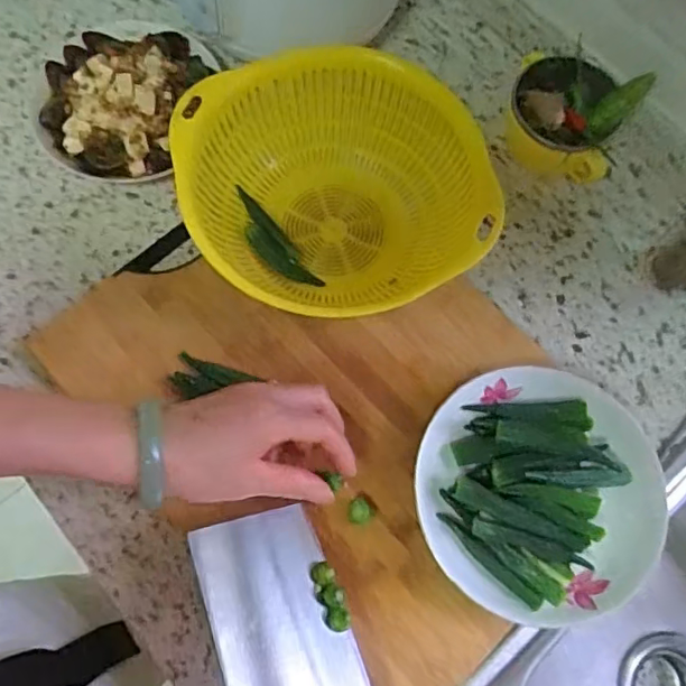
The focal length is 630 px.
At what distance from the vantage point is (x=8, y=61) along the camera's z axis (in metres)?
0.590

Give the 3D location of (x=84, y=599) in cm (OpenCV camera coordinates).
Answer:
(-21.9, 21.7, 53.3)

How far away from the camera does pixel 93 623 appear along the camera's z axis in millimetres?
503

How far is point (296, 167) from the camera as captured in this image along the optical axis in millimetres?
527

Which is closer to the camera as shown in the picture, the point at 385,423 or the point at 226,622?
the point at 226,622

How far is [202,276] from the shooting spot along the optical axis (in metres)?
0.506

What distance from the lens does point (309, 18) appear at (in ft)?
1.832

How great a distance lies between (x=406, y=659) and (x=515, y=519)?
0.392 ft

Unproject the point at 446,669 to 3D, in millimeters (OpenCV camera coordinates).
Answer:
(69, 219, 421)

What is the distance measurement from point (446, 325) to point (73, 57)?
1.320 feet

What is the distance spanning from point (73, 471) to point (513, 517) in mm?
275

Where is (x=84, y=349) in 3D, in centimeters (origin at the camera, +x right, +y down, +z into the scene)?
(-20.0, 0.5, 48.6)

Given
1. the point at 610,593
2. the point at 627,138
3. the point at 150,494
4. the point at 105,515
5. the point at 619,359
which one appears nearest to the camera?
the point at 150,494

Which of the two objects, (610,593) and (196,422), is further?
(610,593)

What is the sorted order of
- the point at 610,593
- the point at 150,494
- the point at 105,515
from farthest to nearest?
the point at 105,515 → the point at 610,593 → the point at 150,494

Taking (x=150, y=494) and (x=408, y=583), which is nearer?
(x=150, y=494)

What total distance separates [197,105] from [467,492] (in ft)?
1.103

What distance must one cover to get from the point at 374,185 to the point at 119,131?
0.223m

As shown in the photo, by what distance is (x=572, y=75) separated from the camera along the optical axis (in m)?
0.556

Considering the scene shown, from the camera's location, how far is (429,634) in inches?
16.74

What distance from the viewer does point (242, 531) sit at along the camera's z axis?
0.401 metres

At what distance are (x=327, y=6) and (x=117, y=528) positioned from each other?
460 mm

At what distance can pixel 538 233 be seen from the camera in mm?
556
